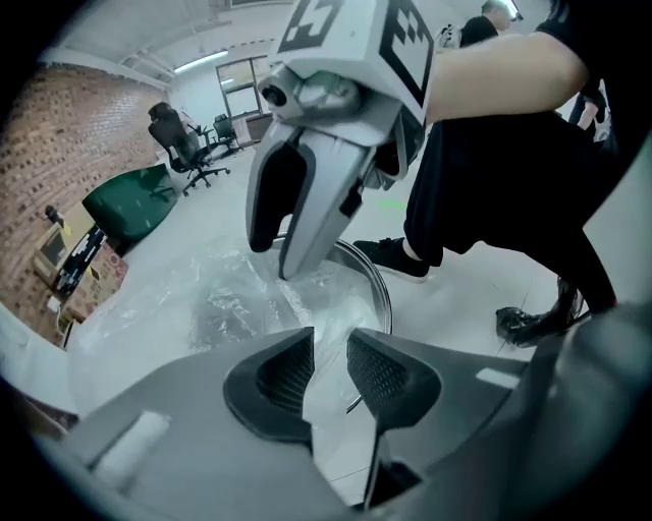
Which of point (x=460, y=326) and point (x=376, y=178) is at the front, depth-wise?
point (x=376, y=178)
At what distance from the camera does point (x=319, y=258) appear, in inches? Round it. Leave out the unit.
5
Between point (x=248, y=209) and point (x=387, y=347), what's the distance, in inches? Round it. Leave out the unit.
6
Range to point (x=248, y=209), in inches? Round it. Leave out the unit.
5
Distance from camera to point (x=263, y=343): does it exceed 3.4 inches?
No
i need the depth for point (x=323, y=134)
(Unit: inches) Round it. Leave out the unit.
4
